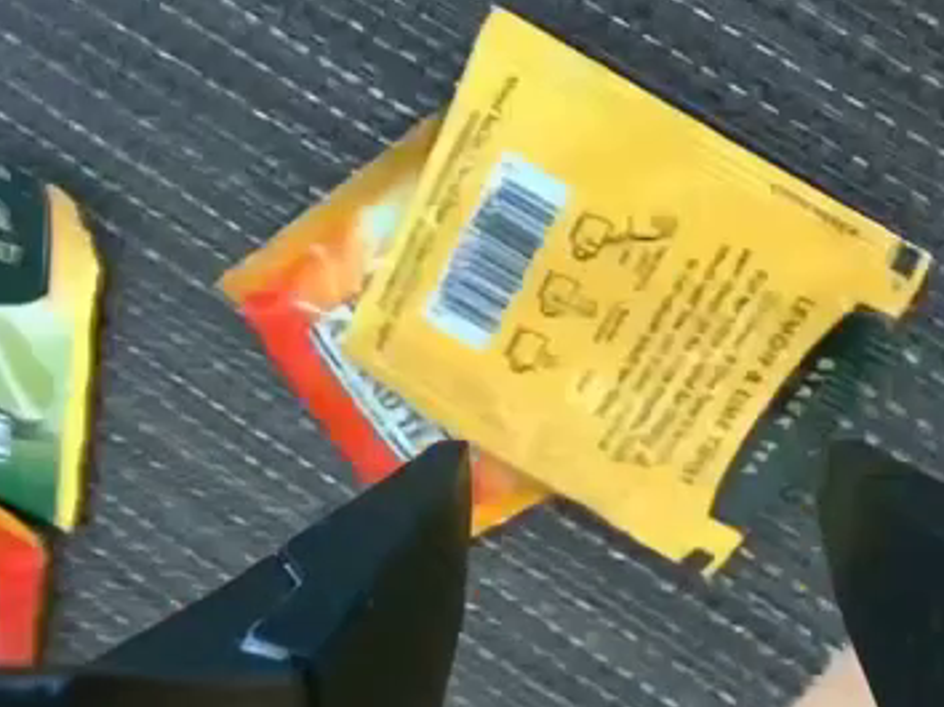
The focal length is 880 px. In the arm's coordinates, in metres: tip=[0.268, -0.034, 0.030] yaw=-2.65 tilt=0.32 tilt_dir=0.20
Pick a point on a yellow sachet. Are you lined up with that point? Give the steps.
Yellow sachet: pixel (628, 302)
Going straight down, the gripper lands at: (710, 399)
Error right in the picture ~ -0.014 m
Error up in the picture ~ 0.016 m
Picture right, in the arm's axes = (cos(yaw), sin(yaw)) = (cos(-2.65), sin(-2.65)) = (-0.882, -0.472)
Picture up, in the arm's axes = (-sin(yaw), cos(yaw)) = (0.472, -0.882)
Move = error right * picture right + error up * picture up = -0.014 * (-0.882, -0.472) + 0.016 * (0.472, -0.882) = (0.020, -0.008) m
Goal = tip + move = (0.268, -0.034) + (0.020, -0.008) = (0.288, -0.042) m
Length of the move = sqrt(0.020**2 + (-0.008)**2) = 0.022 m
Lined up (within 0.02 m)? 0.022 >= 0.02, so no
